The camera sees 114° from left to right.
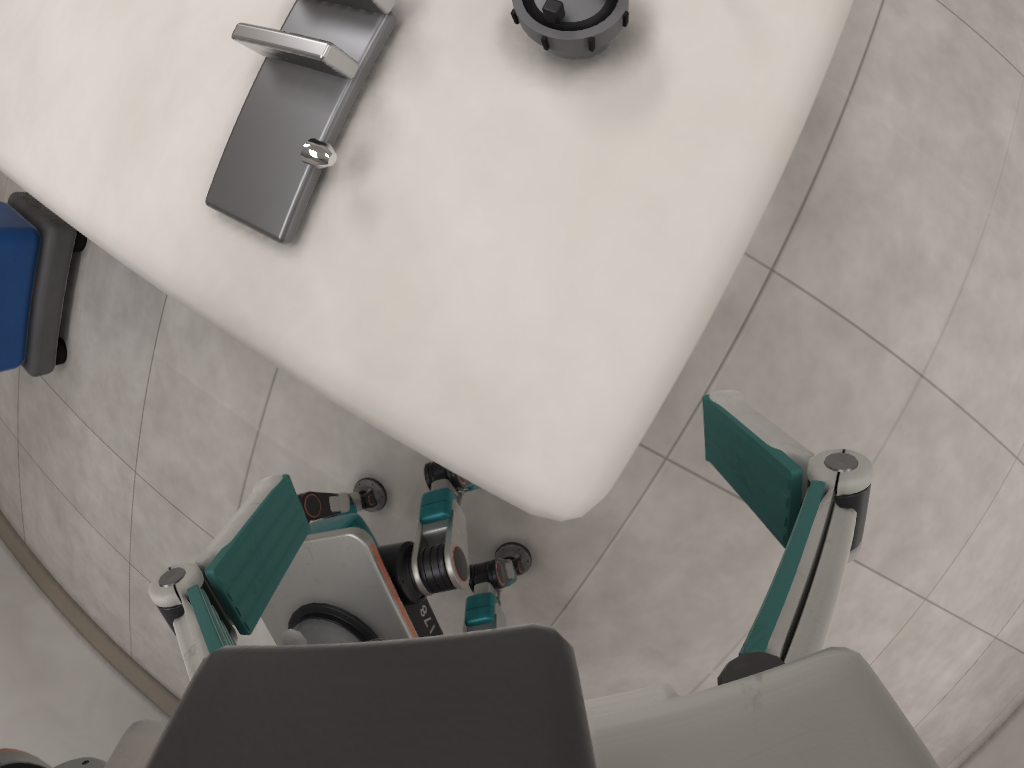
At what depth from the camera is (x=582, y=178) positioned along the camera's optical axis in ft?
1.374

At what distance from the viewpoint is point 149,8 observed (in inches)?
17.97

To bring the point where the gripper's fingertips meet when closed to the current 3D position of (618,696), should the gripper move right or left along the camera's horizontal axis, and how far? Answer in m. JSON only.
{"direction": "right", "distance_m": 0.018}

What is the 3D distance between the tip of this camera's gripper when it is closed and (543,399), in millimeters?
296

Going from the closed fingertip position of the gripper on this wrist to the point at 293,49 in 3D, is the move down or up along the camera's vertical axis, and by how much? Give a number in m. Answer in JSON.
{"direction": "up", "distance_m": 0.324}

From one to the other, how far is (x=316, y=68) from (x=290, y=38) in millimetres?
47

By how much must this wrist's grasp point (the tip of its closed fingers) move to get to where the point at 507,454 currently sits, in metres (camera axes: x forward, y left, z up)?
(0.311, -0.001, -0.038)

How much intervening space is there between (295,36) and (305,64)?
0.043m

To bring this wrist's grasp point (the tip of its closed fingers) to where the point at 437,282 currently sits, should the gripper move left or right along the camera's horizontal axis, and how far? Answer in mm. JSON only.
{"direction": "left", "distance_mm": 63}

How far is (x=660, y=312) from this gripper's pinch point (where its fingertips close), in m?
0.308

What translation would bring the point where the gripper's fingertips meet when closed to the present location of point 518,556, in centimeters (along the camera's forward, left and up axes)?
(106.6, -2.2, -40.3)

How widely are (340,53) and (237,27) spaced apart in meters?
0.125

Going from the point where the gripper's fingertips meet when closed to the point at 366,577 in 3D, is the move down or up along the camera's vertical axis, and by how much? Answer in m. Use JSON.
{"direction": "down", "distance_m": 0.266}

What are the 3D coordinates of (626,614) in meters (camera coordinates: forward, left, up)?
(1.267, -0.308, -0.621)

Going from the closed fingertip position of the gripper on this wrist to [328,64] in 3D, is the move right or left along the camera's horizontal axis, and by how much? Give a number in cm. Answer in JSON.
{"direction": "left", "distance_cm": 15.5}

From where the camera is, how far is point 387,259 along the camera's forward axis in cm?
46.5

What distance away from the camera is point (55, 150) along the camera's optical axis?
0.530m

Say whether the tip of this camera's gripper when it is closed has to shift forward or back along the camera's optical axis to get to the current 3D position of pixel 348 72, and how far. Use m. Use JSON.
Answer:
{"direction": "forward", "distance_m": 0.228}

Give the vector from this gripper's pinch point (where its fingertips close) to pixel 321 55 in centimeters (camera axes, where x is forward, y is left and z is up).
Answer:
(18.6, 15.7, 30.9)

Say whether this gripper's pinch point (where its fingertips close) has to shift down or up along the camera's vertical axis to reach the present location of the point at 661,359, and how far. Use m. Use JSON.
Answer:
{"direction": "up", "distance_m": 0.050}
